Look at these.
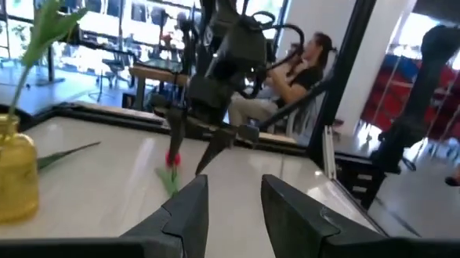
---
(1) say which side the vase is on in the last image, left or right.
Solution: Left.
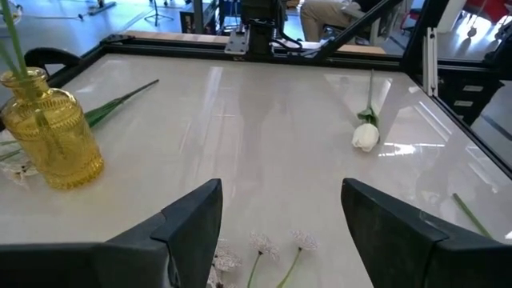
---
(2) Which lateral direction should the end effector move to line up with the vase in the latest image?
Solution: Left.
